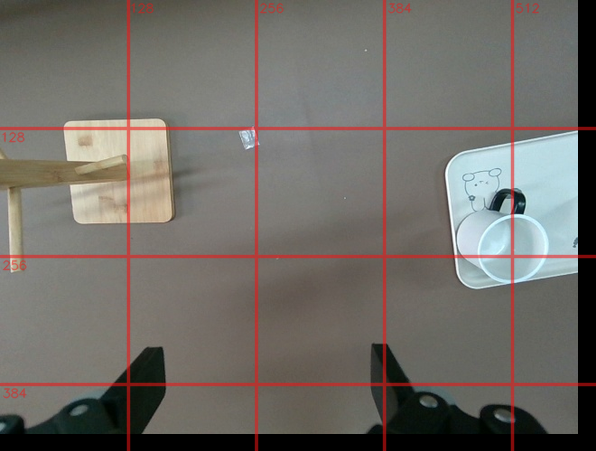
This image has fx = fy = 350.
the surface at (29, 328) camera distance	59.3cm
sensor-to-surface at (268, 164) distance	54.3cm
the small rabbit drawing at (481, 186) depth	53.8cm
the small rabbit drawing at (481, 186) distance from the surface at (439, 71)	18.6cm
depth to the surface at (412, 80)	51.9cm
